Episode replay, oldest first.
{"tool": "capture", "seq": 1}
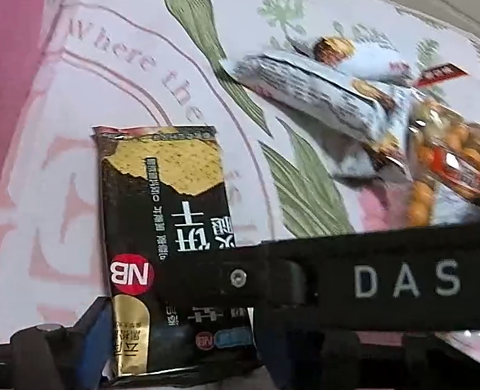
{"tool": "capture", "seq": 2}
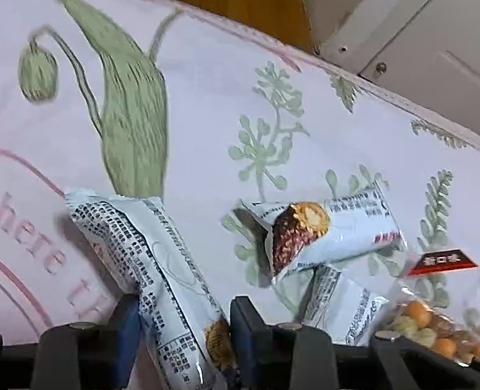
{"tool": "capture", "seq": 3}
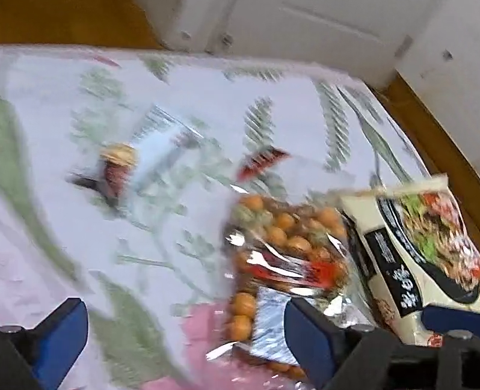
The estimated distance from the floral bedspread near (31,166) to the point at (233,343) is 19 cm.
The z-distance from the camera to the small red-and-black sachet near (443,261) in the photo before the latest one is 26 cm.
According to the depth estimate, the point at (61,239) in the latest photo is 27 cm from the camera.
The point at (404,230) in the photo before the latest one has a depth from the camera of 30 cm.
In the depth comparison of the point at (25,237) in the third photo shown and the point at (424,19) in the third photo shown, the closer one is the point at (25,237) in the third photo shown.
